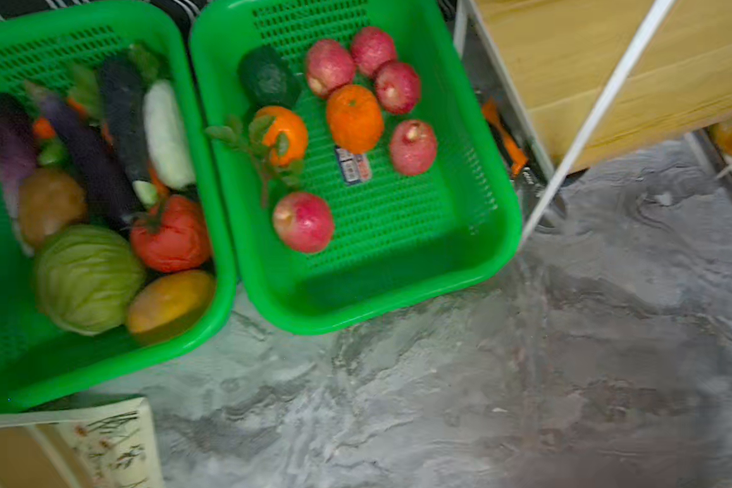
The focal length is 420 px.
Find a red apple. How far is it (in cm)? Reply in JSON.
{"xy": [300, 213], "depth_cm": 43.2}
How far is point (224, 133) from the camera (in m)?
0.404
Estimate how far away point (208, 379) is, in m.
0.447
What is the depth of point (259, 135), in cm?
45.1
